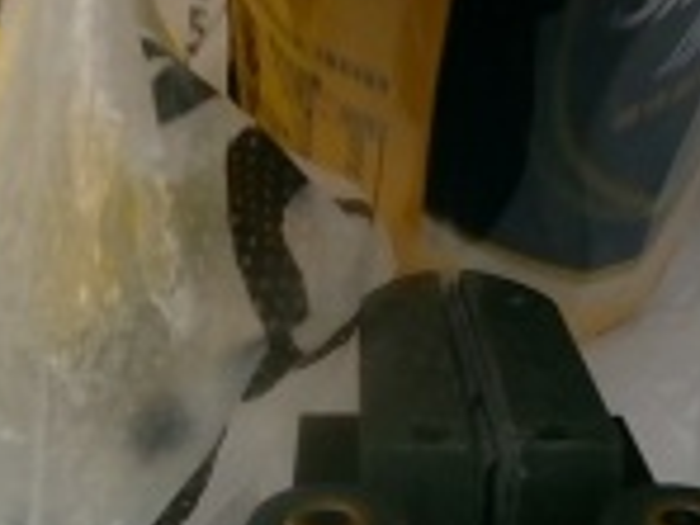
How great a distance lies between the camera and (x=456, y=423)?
82 mm

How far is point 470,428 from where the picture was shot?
8.2 cm

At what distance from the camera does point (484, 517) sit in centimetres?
8.0

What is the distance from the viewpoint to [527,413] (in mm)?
81

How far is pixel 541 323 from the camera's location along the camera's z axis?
0.095 metres

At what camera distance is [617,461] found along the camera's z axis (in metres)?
0.078

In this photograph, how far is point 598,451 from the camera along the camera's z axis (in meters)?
0.077

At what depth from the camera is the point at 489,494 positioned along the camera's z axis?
0.262ft

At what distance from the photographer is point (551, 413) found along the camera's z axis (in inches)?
3.18
